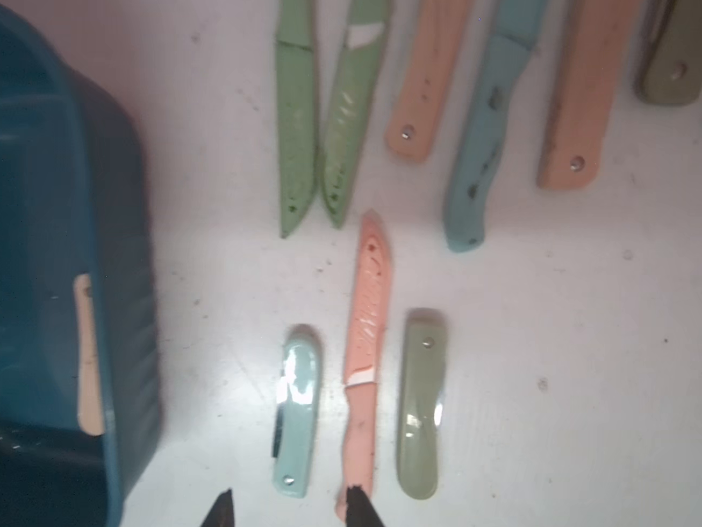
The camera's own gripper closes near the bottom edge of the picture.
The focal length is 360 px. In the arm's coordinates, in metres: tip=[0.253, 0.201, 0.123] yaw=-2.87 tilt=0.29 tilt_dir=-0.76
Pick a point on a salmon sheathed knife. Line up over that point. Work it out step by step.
Salmon sheathed knife: pixel (371, 297)
Where the gripper would land: (331, 352)
Error right in the picture ≈ 0.021 m
Error up in the picture ≈ 0.031 m
Picture right, in the arm's axes = (cos(yaw), sin(yaw)) = (cos(-2.87), sin(-2.87)) = (-0.963, -0.268)
Picture up, in the arm's axes = (-sin(yaw), cos(yaw)) = (0.268, -0.963)
Move = error right * picture right + error up * picture up = 0.021 * (-0.963, -0.268) + 0.031 * (0.268, -0.963) = (-0.012, -0.035) m
Goal = tip + move = (0.253, 0.201) + (-0.012, -0.035) = (0.241, 0.166) m
Distance to move = sqrt((-0.012)^2 + (-0.035)^2) = 0.037 m
Lined up already (within 0.02 m)? 0.037 >= 0.02, so no
